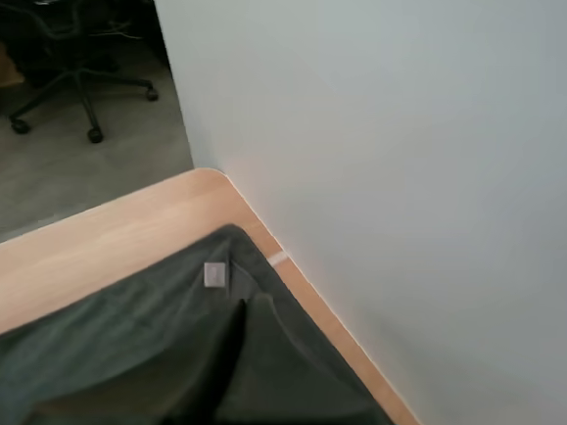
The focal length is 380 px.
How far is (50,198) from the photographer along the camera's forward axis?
153.7 centimetres

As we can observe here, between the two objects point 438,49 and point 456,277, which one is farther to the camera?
point 456,277

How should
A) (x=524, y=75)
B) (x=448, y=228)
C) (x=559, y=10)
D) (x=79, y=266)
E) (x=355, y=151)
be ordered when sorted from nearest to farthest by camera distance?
(x=559, y=10) → (x=524, y=75) → (x=448, y=228) → (x=355, y=151) → (x=79, y=266)

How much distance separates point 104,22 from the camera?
5.336 ft

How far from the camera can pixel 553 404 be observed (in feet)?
0.730

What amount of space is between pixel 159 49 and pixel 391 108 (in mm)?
2353

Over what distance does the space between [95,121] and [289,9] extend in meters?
1.733

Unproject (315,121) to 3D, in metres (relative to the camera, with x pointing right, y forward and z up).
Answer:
(0.027, 0.308, 0.074)

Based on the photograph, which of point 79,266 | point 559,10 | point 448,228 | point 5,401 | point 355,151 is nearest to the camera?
point 559,10

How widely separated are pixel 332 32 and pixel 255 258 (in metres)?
0.330

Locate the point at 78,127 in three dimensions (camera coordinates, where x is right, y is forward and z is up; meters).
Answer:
(-0.981, 1.828, 0.407)

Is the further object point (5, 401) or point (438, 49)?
point (5, 401)

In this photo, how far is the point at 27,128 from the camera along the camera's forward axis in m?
1.788

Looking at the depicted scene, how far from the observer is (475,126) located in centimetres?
18.3

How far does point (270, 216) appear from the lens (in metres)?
0.516

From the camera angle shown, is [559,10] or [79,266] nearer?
[559,10]

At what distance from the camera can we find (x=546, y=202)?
169 mm

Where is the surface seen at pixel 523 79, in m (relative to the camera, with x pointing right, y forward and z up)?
(0.100, 0.153, 0.055)

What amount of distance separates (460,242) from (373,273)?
0.395ft

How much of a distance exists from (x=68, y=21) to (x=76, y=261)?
1.457 meters

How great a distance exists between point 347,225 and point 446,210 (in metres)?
0.124

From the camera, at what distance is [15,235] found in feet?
4.643

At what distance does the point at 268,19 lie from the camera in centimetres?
29.7
